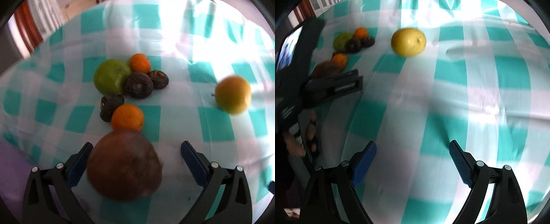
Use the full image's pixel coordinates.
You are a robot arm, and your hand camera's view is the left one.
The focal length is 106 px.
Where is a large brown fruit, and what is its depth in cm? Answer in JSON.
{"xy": [125, 165], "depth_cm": 6.3}
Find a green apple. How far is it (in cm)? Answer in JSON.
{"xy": [112, 77], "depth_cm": 14.5}
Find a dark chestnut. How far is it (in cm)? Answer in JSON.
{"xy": [110, 108], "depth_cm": 12.8}
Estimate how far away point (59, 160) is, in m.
0.129
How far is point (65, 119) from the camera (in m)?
0.179
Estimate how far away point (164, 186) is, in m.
0.092
